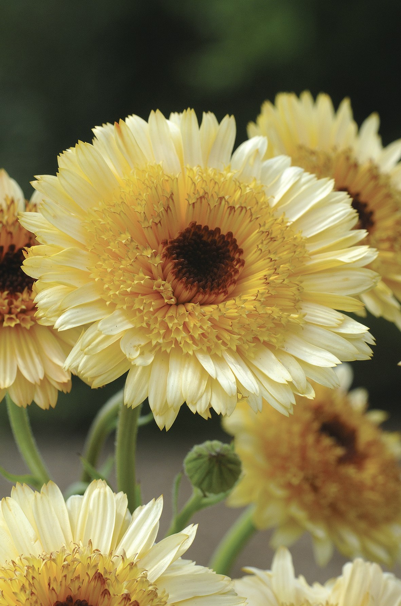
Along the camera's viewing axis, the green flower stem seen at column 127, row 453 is 19 cm out.
